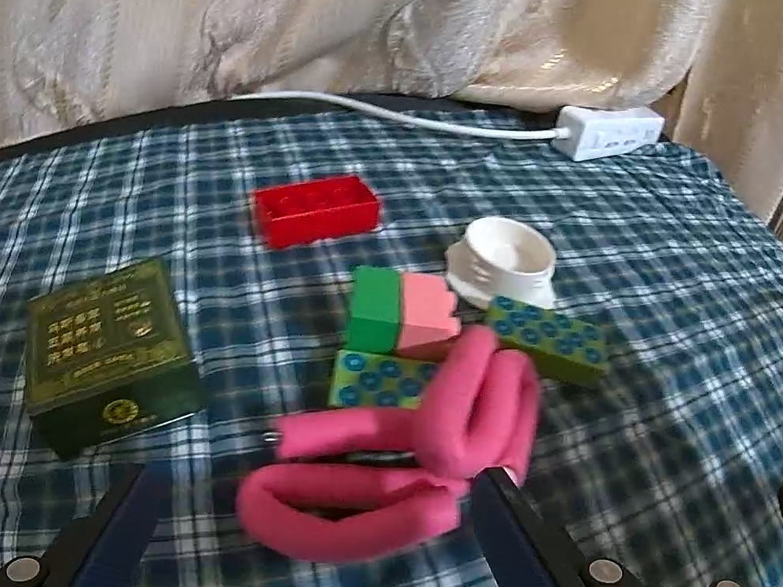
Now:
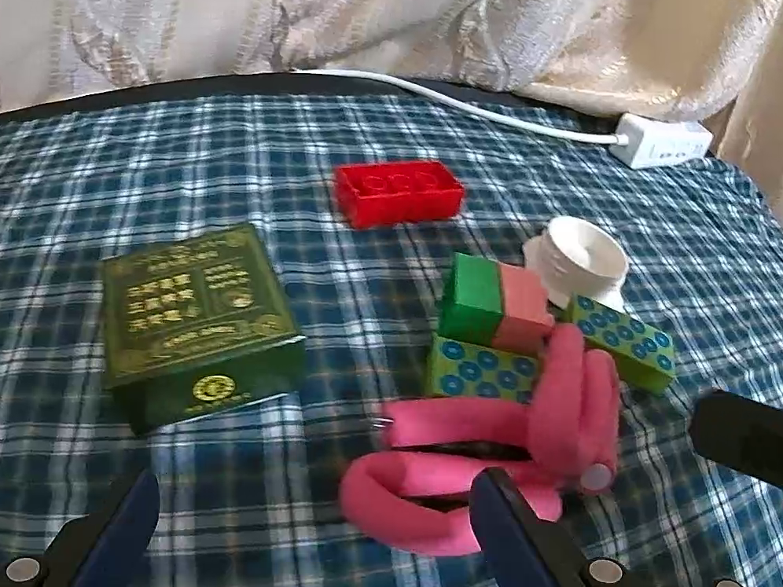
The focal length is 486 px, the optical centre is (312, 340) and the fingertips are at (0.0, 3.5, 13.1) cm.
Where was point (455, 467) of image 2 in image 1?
[349, 477]
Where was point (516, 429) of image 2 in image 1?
[403, 435]
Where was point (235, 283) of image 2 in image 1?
[138, 313]
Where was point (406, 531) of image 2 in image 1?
[298, 540]
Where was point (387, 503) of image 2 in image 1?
[280, 513]
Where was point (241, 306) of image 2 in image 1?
[141, 334]
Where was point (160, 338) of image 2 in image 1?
[71, 368]
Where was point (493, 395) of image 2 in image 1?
[391, 404]
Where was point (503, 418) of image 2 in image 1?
[392, 425]
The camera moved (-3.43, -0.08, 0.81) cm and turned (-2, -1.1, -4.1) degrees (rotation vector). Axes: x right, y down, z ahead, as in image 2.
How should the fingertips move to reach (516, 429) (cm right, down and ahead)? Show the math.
In image 1: (403, 435)
Lens distortion: too large to triangulate
Depth by eye ≈ 15.1 cm
Right of the camera ≈ 6.9 cm
Down from the camera ≈ 3.0 cm
Offset = (right, down, depth) - fingertips = (6.9, 3.0, 15.1) - (0.0, 3.5, 13.1) = (6.9, -0.5, 2.0) cm
Between the fingers? no
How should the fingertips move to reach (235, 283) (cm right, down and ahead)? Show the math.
In image 1: (138, 313)
Lens distortion: too large to triangulate
Depth by eye ≈ 17.0 cm
Right of the camera = (x - centre x) × depth / focal length = (235 - 312) × 17.0 / 486 = -2.7 cm
Down from the camera = (y - centre y) × depth / focal length = (283 - 340) × 17.0 / 486 = -2.0 cm
Offset = (right, down, depth) - fingertips = (-2.7, -2.0, 17.0) - (0.0, 3.5, 13.1) = (-2.7, -5.5, 3.9) cm
Between the fingers? no
